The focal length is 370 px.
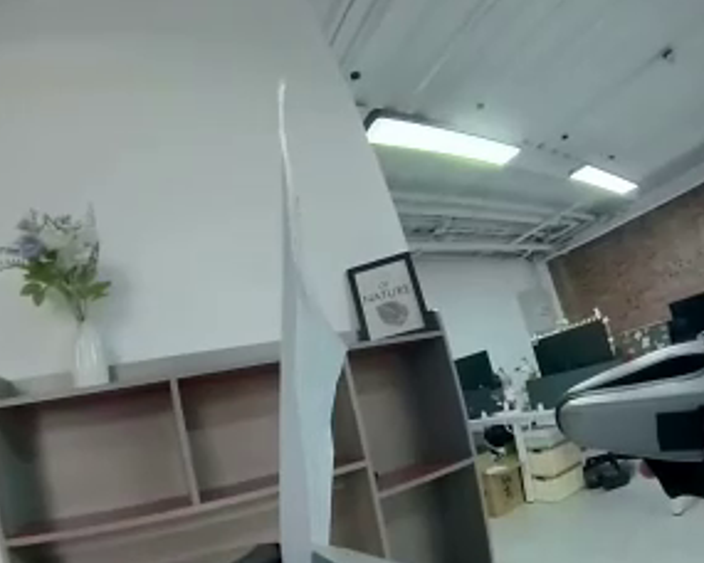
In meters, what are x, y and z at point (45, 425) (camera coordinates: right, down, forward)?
(-0.561, 0.246, 0.504)

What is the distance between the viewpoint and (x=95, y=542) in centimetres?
45.7

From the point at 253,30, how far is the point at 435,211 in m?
3.19

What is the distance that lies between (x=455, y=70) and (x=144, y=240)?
2.63 meters

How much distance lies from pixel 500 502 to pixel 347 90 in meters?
3.10

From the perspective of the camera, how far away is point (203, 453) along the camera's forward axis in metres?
0.63

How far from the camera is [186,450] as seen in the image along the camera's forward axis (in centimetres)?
50.1

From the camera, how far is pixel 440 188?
4.08 metres

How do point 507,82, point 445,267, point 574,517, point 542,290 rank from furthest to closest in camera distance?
point 542,290, point 445,267, point 507,82, point 574,517

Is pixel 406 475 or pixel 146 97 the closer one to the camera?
pixel 406 475

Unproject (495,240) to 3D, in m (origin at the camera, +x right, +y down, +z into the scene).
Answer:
(1.928, -0.581, 5.130)

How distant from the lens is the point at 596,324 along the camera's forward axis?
2578 mm

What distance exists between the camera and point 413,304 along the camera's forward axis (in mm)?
889

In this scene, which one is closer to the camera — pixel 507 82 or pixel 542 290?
pixel 507 82

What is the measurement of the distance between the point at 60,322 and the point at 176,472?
38.7 cm

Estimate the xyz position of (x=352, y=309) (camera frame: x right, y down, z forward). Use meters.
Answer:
(0.001, 0.068, 0.919)

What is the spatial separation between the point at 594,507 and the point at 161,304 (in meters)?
3.09

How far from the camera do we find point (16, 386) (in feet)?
1.66

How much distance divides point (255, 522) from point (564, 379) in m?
2.81

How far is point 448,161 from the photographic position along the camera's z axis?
3663 mm

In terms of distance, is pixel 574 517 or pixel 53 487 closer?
pixel 53 487

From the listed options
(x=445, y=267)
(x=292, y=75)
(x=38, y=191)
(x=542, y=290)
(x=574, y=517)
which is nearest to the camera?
(x=38, y=191)

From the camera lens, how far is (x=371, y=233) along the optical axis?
3.462 feet
